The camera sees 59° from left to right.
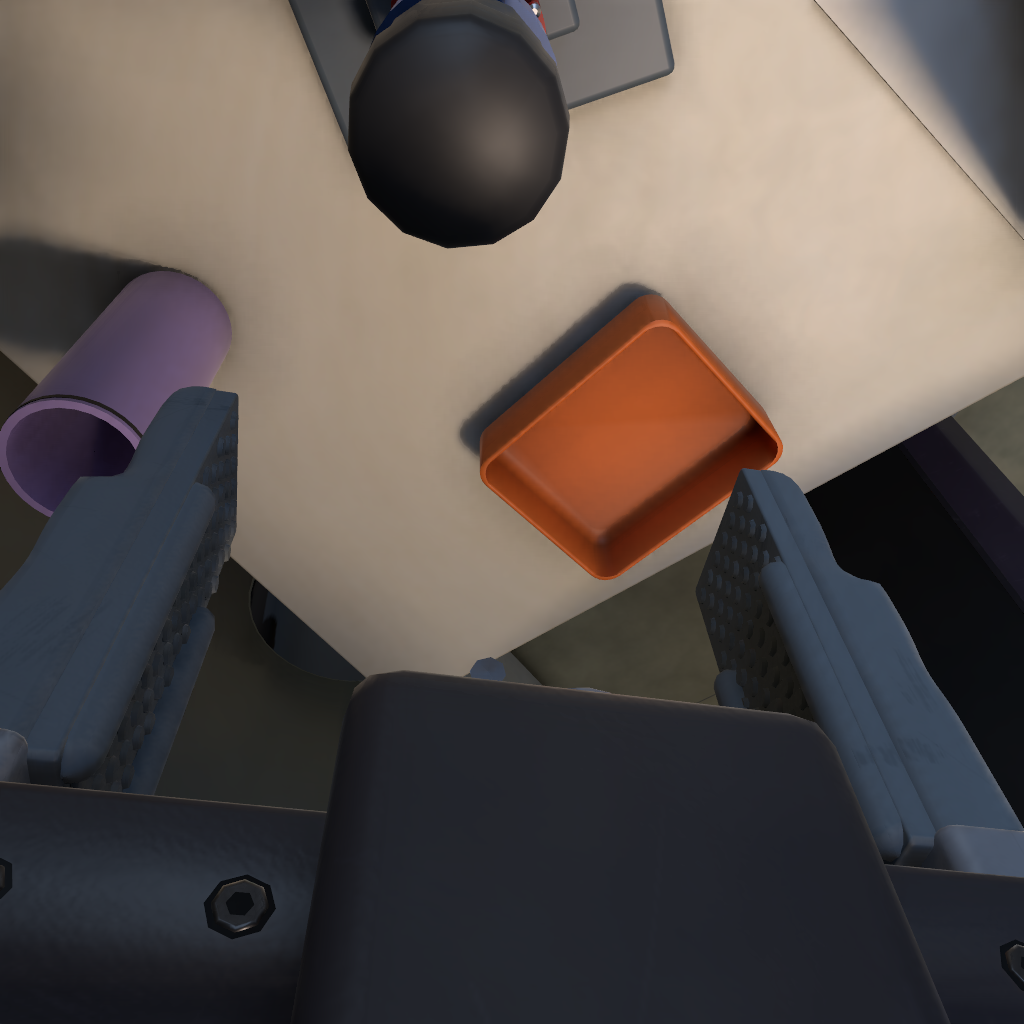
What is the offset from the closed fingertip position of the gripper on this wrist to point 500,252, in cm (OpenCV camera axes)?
(-0.1, -12.8, 29.6)

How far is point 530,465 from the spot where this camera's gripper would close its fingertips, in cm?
36.4

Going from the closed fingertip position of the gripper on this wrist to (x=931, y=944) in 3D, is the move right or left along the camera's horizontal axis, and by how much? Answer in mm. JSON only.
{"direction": "right", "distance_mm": 38}

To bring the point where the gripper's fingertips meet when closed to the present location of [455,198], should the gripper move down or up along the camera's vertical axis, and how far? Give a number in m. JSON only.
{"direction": "up", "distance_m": 0.047}

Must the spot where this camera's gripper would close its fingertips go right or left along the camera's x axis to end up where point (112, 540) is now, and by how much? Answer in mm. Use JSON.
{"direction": "left", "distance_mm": 43}

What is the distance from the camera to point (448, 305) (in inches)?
18.48

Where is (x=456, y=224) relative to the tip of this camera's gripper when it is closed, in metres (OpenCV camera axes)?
(-0.004, -0.044, -0.011)

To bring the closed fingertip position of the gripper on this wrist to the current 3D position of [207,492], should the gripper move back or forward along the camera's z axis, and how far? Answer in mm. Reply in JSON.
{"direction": "back", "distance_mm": 35}

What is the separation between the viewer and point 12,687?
0.288ft

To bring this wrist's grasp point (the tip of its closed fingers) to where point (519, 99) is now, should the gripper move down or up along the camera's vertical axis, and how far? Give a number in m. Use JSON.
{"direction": "up", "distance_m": 0.060}

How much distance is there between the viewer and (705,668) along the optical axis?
165.0 centimetres

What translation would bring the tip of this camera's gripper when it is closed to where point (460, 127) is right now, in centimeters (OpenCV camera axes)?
(-0.3, -5.6, -2.1)

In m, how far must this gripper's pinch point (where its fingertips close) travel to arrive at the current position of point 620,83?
0.309

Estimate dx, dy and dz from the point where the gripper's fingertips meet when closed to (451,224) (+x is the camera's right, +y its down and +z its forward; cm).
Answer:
(-0.5, -4.4, -1.1)

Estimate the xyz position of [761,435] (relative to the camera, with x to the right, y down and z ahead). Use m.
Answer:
(0.138, -0.042, 0.502)

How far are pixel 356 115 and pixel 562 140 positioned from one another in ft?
0.105

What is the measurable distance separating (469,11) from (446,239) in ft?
0.109

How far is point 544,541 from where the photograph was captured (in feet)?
1.827

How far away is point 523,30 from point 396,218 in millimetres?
34

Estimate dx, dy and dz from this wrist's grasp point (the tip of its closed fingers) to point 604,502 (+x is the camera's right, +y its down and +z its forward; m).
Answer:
(0.059, -0.003, 0.379)
